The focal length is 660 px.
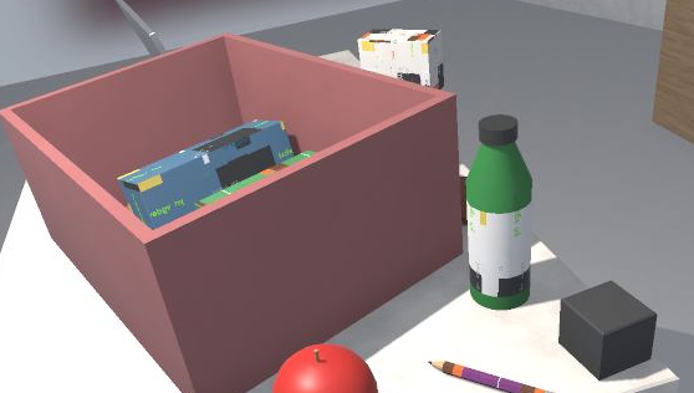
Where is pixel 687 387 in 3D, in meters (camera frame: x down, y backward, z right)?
(0.467, -1.655, 0.828)

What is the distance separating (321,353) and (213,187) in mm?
334

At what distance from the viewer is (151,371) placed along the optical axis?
0.57m

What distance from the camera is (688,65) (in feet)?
8.56

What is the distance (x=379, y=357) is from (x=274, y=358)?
0.291 feet

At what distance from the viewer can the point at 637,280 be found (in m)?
2.02

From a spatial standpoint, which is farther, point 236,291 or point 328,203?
point 328,203

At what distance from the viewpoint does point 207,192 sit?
74.3cm

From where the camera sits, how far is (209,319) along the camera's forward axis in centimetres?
48.9

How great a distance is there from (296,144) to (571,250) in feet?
5.23

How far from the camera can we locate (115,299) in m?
0.62

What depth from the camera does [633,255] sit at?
2125mm

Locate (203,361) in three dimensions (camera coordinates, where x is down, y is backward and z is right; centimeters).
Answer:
(12.6, -49.9, -11.0)

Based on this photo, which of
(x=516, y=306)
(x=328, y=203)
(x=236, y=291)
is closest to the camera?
(x=236, y=291)

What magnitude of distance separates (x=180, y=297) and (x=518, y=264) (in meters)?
0.28

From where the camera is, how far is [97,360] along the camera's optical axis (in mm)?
595
